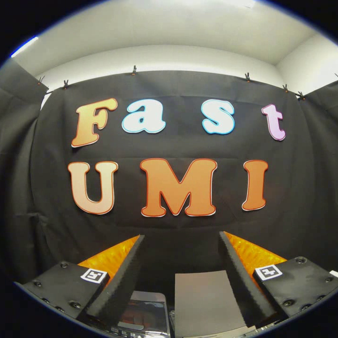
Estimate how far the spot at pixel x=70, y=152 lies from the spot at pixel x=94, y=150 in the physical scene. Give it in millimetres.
171 millimetres
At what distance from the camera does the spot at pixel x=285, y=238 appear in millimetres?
674 millimetres
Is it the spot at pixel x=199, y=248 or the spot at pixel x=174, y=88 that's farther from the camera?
the spot at pixel x=174, y=88
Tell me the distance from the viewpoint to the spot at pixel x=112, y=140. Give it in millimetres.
749 millimetres
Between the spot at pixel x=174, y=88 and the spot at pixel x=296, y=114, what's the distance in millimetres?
965 millimetres
